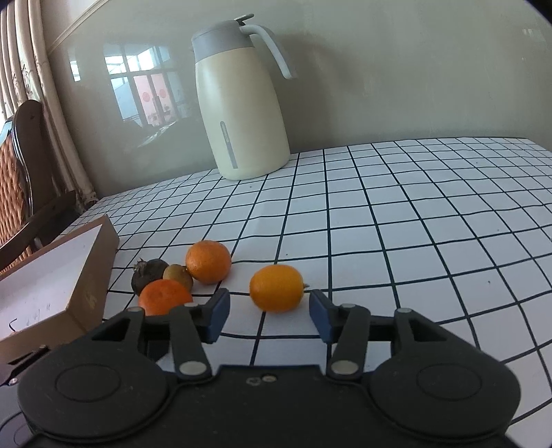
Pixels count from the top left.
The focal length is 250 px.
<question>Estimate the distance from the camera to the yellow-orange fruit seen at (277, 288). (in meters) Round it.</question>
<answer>The yellow-orange fruit seen at (277, 288) lies at roughly 0.15 meters from the camera.</answer>
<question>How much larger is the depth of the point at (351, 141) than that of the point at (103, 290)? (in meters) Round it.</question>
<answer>Along the optical axis, the point at (351, 141) lies beyond the point at (103, 290) by 0.24 meters.</answer>
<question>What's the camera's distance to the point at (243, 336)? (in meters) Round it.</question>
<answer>The camera sees the point at (243, 336) at a depth of 0.16 meters.</answer>
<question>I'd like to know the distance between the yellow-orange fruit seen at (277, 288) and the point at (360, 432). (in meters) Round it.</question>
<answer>The real-world distance between the yellow-orange fruit seen at (277, 288) and the point at (360, 432) is approximately 0.11 meters.</answer>
